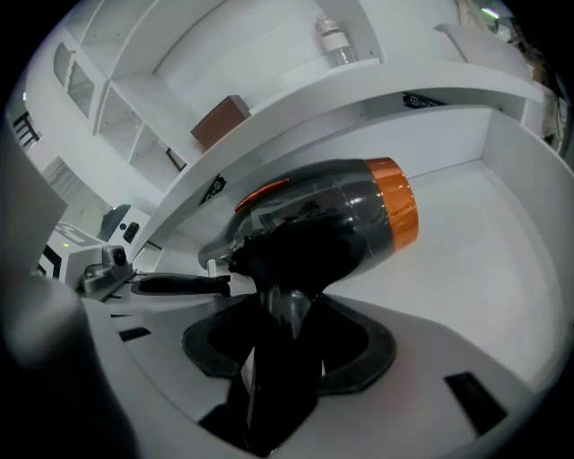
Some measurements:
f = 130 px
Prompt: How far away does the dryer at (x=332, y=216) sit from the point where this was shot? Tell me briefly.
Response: Roughly 2.5 in.

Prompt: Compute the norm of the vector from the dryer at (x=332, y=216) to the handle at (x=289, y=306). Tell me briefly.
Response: About 2.3 in apart.

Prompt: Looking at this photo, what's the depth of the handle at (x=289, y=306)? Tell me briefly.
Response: Estimated at 3.0 in.

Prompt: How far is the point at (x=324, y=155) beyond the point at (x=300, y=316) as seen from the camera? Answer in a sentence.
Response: It's 1.7 in deeper.

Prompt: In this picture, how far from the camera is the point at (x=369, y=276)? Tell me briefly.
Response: Around 4.6 in.

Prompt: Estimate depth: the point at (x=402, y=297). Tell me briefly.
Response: Roughly 3.7 in from the viewpoint.

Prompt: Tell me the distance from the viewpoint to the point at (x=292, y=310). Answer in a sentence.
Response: The camera is 3.0 in from the point at (x=292, y=310).

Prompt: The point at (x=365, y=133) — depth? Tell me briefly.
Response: Looks like 3.8 in.

